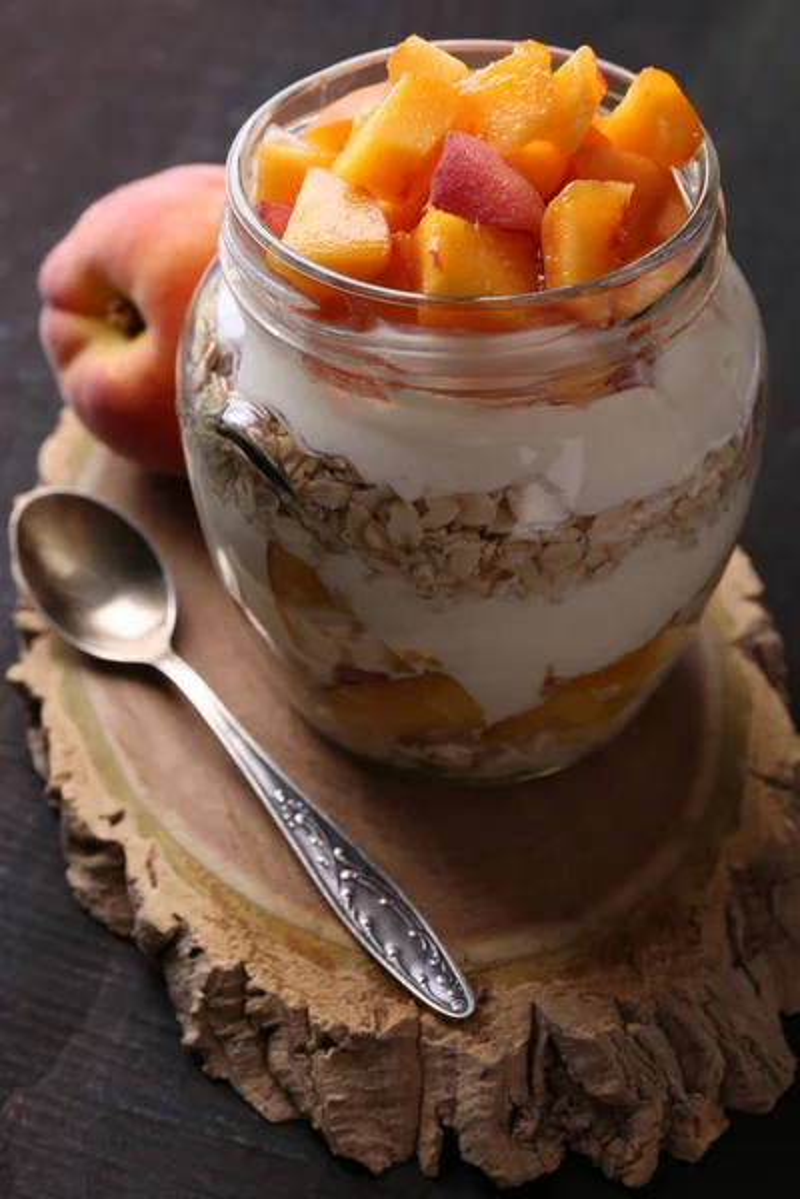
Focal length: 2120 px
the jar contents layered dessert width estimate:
87 mm
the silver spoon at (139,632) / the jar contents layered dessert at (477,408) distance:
114 mm
